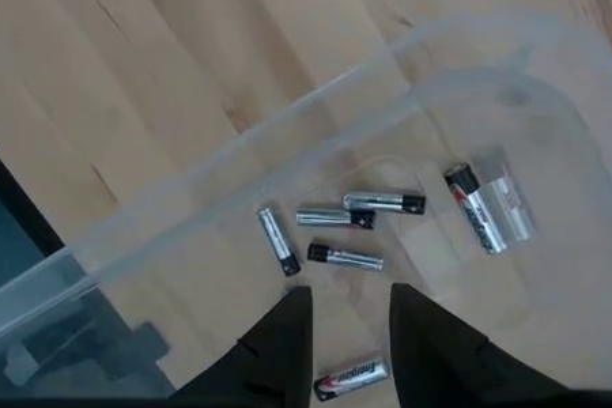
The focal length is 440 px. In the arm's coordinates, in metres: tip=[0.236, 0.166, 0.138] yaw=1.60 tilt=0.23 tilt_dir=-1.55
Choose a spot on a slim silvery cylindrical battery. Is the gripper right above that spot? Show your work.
Slim silvery cylindrical battery: pixel (283, 250)
Going straight down, the gripper lands at: (380, 168)
Offset right in the image ≈ -0.051 m
Offset up in the image ≈ -0.050 m
Image right, in the arm's axes = (cos(yaw), sin(yaw)) = (cos(1.60), sin(1.60)) = (-0.029, 1.000)
Image up, in the arm's axes = (-sin(yaw), cos(yaw)) = (-1.000, -0.029)
Move = offset right × image right + offset up × image up = -0.051 × (-0.029, 1.000) + (-0.050) × (-1.000, -0.029) = (0.051, -0.050) m
New position = tip + move = (0.236, 0.166) + (0.051, -0.050) = (0.287, 0.116) m
Length of the move = √(0.051² + (-0.050)²) = 0.071 m
Lined up (within 0.02 m)? 0.071 ≥ 0.02, so no
